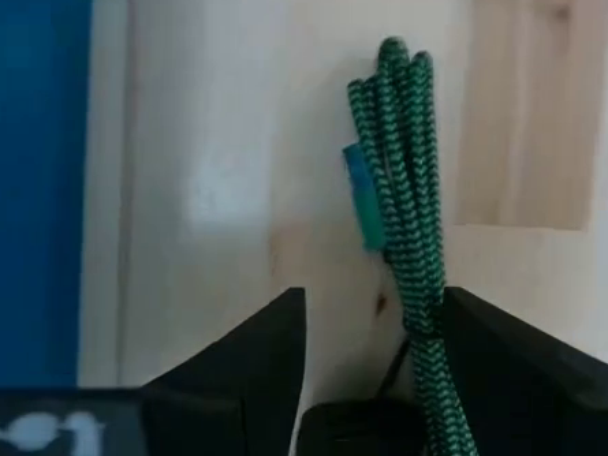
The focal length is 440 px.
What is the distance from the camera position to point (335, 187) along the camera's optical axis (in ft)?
0.414

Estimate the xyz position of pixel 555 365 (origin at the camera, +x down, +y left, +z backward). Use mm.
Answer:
(21, -38, -64)

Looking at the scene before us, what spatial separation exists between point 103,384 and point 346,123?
0.106m

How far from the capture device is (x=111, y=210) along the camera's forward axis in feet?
0.440

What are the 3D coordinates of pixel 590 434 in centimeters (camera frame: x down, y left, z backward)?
(2.6, -3.6, -5.2)

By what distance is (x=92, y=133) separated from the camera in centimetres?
13.2

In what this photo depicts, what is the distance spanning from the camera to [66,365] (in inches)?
5.37

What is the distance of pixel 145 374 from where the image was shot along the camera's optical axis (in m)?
0.136

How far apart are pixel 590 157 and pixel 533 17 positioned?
0.140 feet

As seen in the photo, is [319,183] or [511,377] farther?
[319,183]

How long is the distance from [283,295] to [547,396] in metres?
0.056

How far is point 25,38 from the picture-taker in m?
0.131

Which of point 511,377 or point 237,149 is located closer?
point 511,377

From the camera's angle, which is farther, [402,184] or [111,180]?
[111,180]

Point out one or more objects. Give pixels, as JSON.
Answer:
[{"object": "green-and-black braided cable", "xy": [402, 172]}]

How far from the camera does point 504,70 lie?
0.394 ft

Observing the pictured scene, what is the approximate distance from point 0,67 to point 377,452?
0.149 meters

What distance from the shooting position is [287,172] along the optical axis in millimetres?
128
